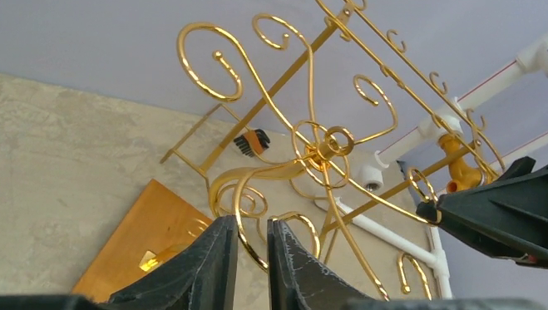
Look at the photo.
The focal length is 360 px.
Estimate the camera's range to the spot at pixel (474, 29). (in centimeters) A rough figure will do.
64

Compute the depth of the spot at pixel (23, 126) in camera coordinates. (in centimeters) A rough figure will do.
47

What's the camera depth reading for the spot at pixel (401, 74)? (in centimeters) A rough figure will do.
70

